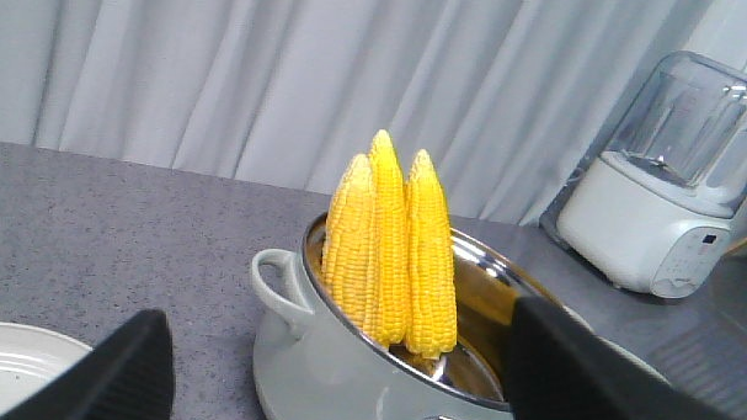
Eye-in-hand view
(1) Find the gripper displacement, left-right and up-down in the camera view, that aligns it with the white plate located at (x=10, y=361).
Solution: Left 22.0 cm; down 18.8 cm.
(2) Distance, please: fingertips to the corn located at (x=431, y=336).
Solution: Approximately 39.1 cm.
(3) how much further does the gripper need to advance to be level with the white plate located at (x=10, y=361)
Solution: Approximately 24.7 cm.
